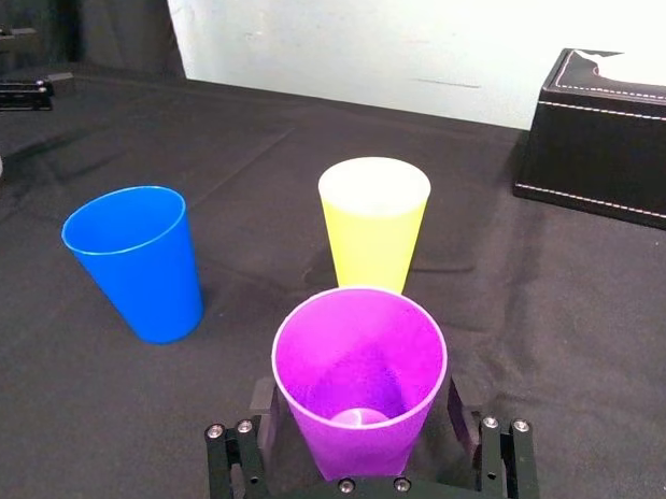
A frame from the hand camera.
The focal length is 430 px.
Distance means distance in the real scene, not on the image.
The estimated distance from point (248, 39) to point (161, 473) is 90 centimeters.
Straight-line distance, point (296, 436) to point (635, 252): 28 centimeters.
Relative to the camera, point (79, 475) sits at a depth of 20 centimeters.
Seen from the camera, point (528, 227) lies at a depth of 34 centimeters.
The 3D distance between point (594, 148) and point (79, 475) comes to 39 centimeters.
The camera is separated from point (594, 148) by 32 centimeters.
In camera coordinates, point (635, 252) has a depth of 31 centimeters.
